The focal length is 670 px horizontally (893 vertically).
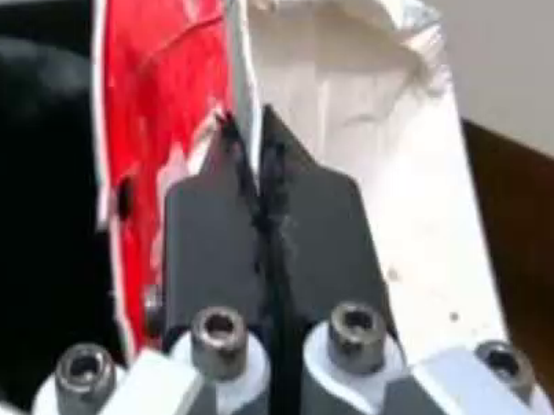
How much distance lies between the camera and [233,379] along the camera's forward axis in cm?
9.3

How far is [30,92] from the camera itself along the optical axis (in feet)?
0.977

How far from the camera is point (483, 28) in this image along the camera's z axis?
1.798ft

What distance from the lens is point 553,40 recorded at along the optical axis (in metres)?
0.503
